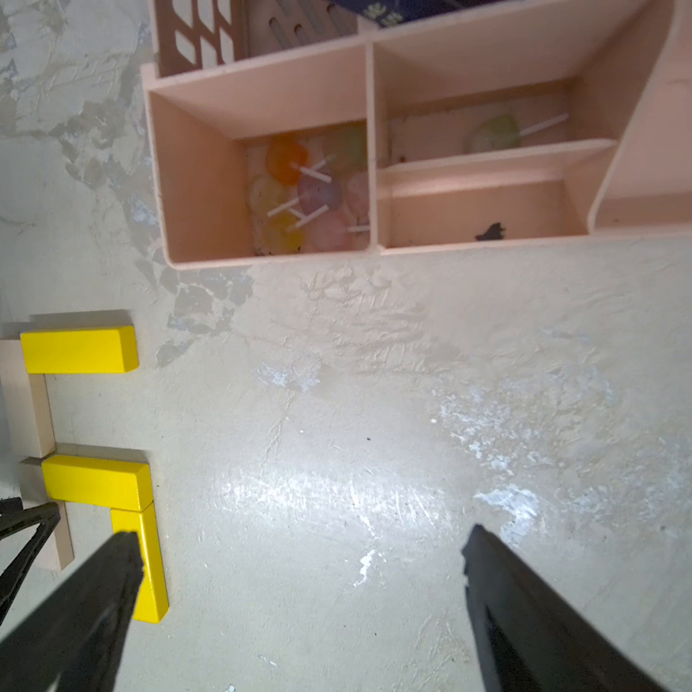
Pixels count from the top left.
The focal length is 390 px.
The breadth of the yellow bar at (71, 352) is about 3.0 cm.
